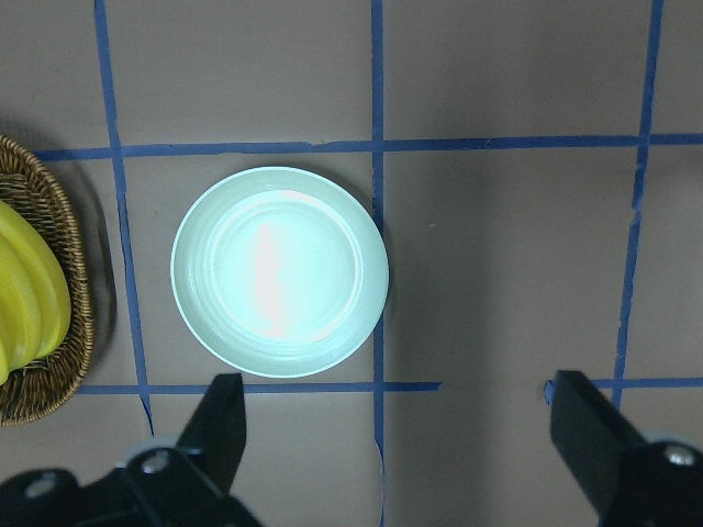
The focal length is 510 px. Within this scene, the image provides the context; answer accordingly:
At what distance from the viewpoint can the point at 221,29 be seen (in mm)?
438

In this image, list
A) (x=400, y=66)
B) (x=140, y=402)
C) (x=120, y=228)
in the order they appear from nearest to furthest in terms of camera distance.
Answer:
(x=400, y=66) → (x=120, y=228) → (x=140, y=402)

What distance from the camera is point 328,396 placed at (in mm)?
516

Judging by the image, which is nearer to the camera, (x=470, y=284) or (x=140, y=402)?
(x=470, y=284)

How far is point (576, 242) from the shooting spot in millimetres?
479

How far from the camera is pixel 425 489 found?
0.541m

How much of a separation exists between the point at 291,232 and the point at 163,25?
0.207 metres

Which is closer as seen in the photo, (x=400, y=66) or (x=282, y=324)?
(x=400, y=66)

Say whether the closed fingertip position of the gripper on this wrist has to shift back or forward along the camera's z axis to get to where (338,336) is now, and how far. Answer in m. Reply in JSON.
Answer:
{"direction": "forward", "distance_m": 0.329}

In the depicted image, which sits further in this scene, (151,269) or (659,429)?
(659,429)

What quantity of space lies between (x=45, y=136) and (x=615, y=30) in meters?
0.508

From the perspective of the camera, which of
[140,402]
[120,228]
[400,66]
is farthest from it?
[140,402]

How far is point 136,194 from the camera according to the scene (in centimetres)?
47.1

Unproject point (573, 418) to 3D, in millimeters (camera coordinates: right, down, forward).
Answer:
(55, 40, 131)

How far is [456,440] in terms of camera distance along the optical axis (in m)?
0.528

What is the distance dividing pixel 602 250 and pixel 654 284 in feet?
0.206

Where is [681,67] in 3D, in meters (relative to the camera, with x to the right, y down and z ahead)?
(0.278, -0.168, 0.443)

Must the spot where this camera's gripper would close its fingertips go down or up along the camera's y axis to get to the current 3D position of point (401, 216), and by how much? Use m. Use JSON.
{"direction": "up", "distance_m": 0.080}

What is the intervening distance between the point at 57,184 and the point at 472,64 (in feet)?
1.212

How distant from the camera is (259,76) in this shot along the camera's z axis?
0.447 m

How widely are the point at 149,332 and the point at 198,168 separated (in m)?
0.168

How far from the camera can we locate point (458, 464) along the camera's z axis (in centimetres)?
53.4

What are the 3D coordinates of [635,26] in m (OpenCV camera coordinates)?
(0.234, -0.200, 0.436)

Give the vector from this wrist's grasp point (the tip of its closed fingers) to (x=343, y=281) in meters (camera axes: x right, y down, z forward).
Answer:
(-0.027, -0.020, 0.321)

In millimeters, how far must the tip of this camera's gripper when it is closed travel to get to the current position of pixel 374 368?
356

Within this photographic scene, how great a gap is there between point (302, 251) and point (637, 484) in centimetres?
39.7

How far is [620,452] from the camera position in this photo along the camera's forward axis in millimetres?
108
